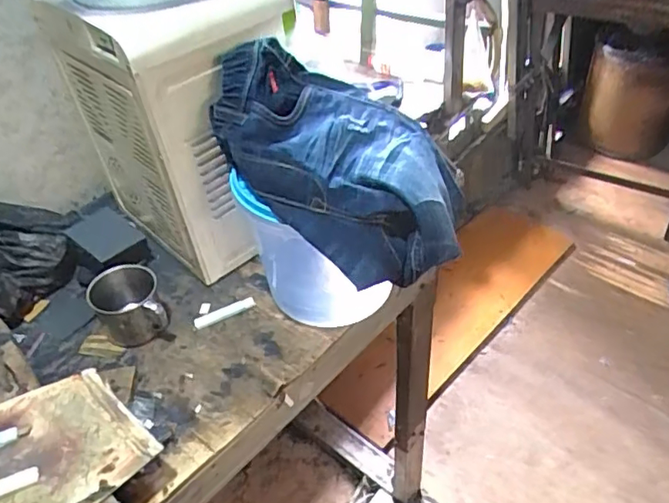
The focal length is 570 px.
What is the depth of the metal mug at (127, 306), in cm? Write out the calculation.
Opposite edges: (111, 267), (148, 342)
Real size ≈ 10.7 cm
Size in the image = √((148 - 111)² + (342 - 267)²) = 84 px
Depth = focal length · real size / size in the image = 570 · 10.7 / 84 = 72.6 cm
